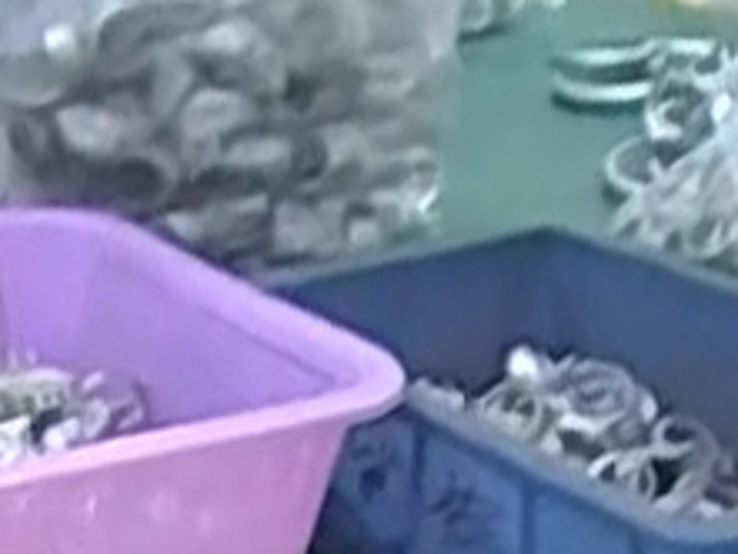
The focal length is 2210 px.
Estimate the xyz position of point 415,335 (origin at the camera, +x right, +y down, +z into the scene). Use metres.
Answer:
(0.017, 0.021, 0.803)

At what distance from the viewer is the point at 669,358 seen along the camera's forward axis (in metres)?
0.80

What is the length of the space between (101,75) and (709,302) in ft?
0.79

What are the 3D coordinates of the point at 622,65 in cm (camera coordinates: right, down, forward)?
(15.3, -12.8, 133.0)

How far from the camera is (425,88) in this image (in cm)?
89.0

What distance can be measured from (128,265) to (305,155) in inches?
4.29

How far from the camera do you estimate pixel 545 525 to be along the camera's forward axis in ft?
2.07

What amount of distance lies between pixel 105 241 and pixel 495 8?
0.74 m

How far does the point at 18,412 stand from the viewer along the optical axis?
0.70m

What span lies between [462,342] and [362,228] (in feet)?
0.24

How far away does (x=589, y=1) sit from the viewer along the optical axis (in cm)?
152.2

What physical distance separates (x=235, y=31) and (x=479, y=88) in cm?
46.3

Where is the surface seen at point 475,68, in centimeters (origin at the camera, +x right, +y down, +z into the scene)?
(6.2, -12.1, 128.1)

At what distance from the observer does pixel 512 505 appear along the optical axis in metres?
0.64

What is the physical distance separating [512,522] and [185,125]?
24.4cm

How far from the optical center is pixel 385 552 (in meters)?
0.69

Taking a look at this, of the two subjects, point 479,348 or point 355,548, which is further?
point 479,348

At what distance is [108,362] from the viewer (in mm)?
753

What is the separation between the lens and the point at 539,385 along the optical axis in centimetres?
77.6
